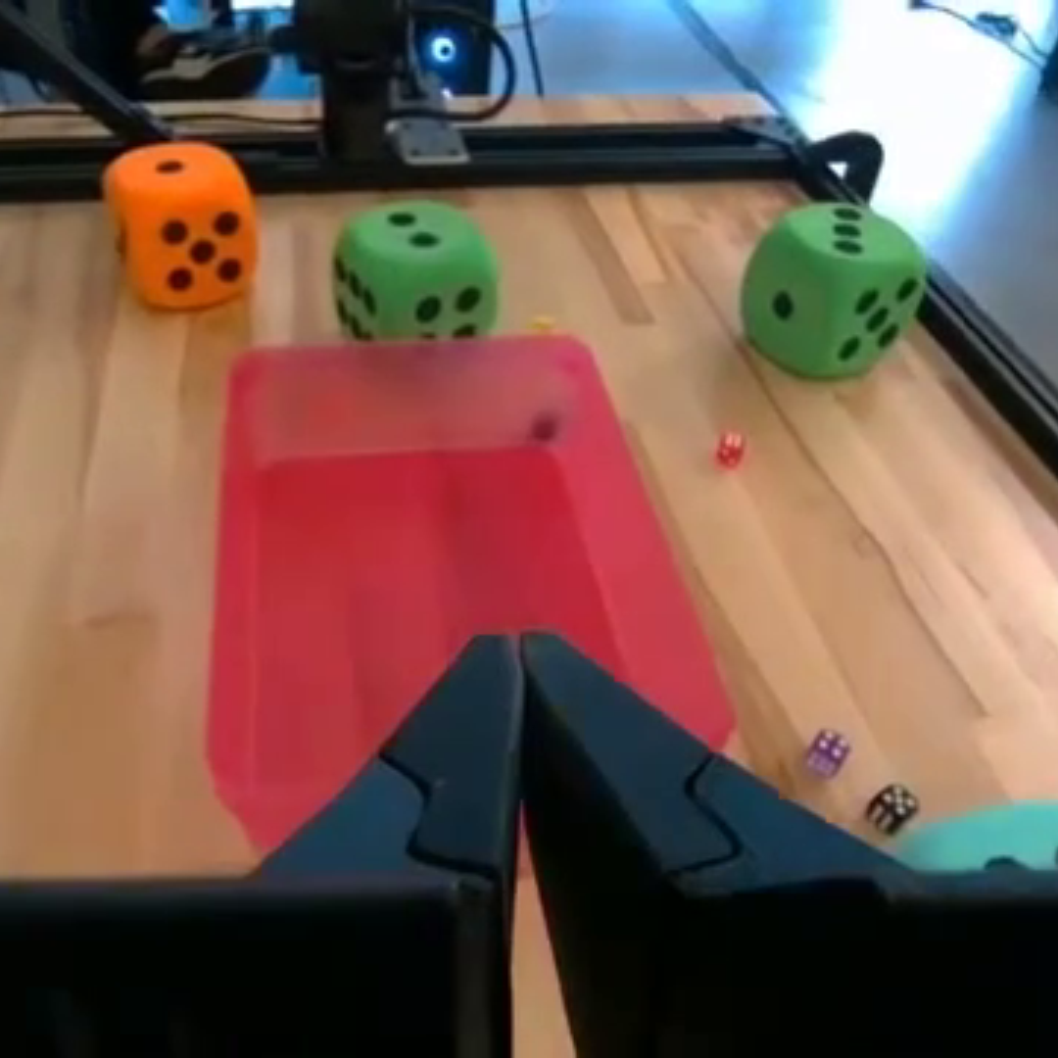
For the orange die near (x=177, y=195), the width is 85 mm.
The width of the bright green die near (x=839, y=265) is 102 mm.
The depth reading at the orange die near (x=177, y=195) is 577 mm.
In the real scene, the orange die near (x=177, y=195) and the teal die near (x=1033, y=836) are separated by 534 mm, point to point.
